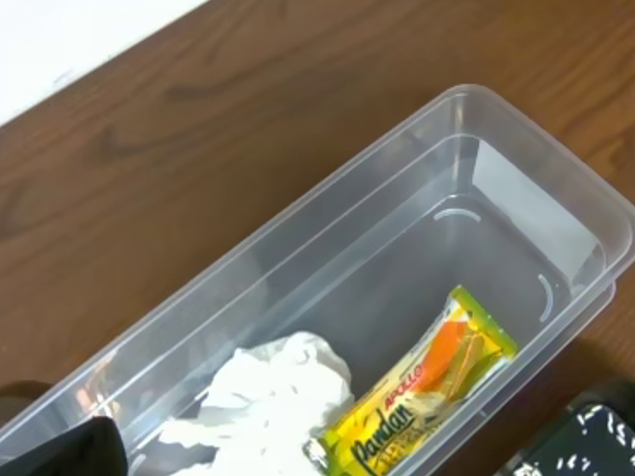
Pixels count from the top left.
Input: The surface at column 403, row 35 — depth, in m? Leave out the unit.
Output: 0.462
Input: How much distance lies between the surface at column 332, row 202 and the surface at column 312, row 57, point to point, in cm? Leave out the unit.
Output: 21.2
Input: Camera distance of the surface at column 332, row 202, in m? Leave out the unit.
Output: 0.301
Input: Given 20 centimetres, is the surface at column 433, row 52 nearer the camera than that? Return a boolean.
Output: false
